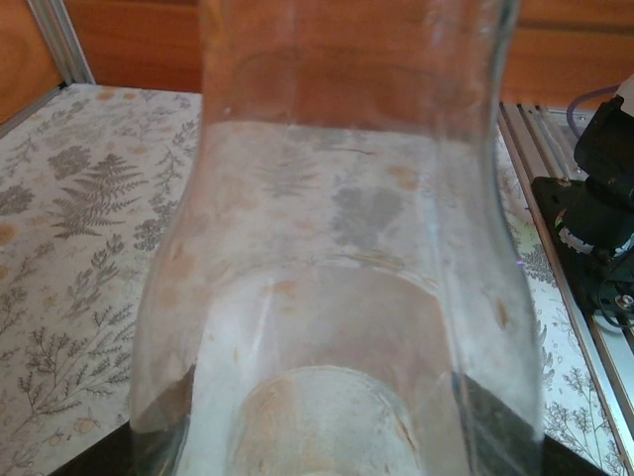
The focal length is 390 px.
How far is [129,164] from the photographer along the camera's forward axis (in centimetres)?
49.8

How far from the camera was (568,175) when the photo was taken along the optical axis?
0.502m

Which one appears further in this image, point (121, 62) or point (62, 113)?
point (121, 62)

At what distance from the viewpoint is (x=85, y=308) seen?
0.345 m

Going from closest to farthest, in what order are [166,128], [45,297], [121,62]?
[45,297], [166,128], [121,62]

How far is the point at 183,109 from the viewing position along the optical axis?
598 mm

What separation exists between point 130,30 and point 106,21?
39mm

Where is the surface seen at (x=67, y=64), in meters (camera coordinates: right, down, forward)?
(-0.438, -0.302, 0.670)

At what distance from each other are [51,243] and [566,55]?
2.412 ft

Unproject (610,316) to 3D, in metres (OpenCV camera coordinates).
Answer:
(0.266, 0.072, 0.346)

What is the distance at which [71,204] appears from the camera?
17.32 inches

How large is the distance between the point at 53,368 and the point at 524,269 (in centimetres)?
43.7

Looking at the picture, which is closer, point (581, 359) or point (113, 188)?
point (581, 359)

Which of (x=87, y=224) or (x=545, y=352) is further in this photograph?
(x=87, y=224)

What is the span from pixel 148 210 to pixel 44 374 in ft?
0.639

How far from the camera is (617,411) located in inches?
11.51

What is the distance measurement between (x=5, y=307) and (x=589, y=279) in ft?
1.784

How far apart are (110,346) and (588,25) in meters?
0.725

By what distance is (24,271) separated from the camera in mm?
372

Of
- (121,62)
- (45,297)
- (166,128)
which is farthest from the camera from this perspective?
(121,62)

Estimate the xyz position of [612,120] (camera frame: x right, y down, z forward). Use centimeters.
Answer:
(25.1, -9.9, 32.5)

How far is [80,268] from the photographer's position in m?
0.377

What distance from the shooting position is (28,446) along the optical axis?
26.7cm
